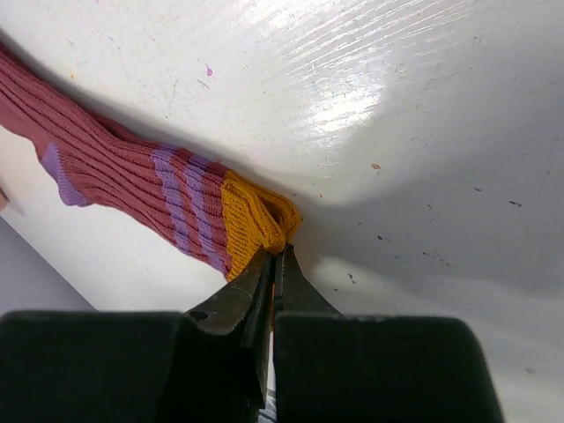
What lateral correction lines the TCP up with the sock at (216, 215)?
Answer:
2.9 cm left
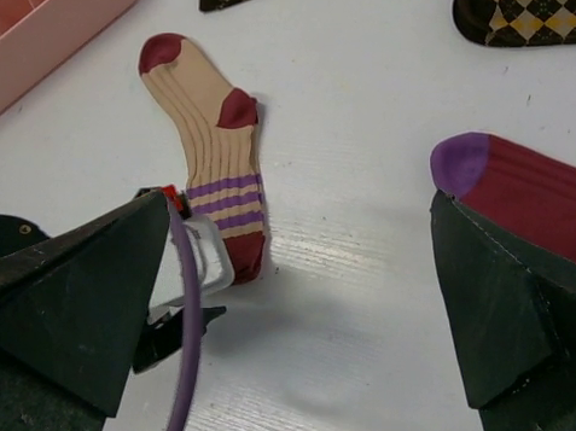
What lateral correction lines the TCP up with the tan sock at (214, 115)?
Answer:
10.3 cm left
